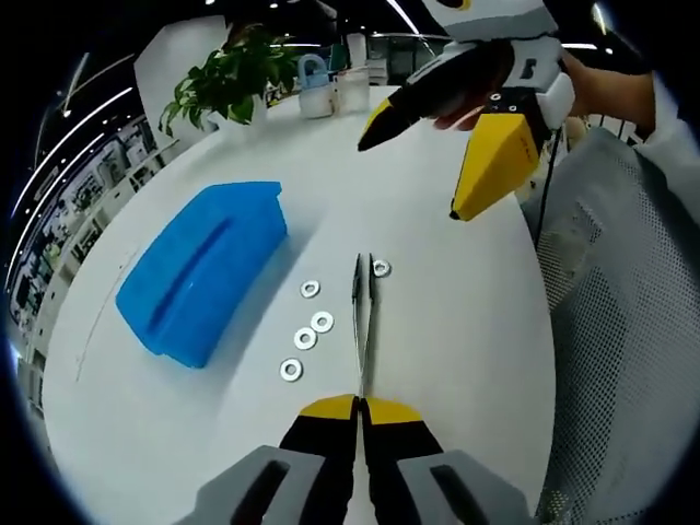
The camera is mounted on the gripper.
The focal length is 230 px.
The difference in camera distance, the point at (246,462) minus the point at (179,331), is -0.070 m.
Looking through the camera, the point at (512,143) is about 0.057 m away.
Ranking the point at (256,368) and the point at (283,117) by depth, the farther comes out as the point at (283,117).
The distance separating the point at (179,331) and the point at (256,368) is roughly 0.061 m.
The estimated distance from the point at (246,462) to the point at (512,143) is 0.135 m.
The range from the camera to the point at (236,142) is 0.476 m.
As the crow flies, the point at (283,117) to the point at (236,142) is 0.203 m.
